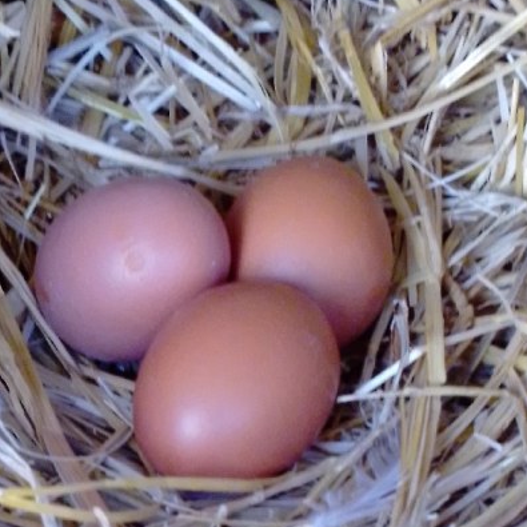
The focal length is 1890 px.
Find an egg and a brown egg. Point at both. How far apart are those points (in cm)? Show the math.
Egg: at (127, 263), depth ~ 45.5 cm
Brown egg: at (235, 384), depth ~ 43.6 cm
Difference in the image plane ~ 4.0 cm
Depth difference = 45.5 - 43.6 = 1.9 cm
Distance = sqrt(difference in the image plane**2 + depth difference**2) = sqrt(4.0**2 + 1.9**2) = 4.4 cm
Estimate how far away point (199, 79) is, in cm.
49.7
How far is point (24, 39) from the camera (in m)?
0.481
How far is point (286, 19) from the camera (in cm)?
49.9
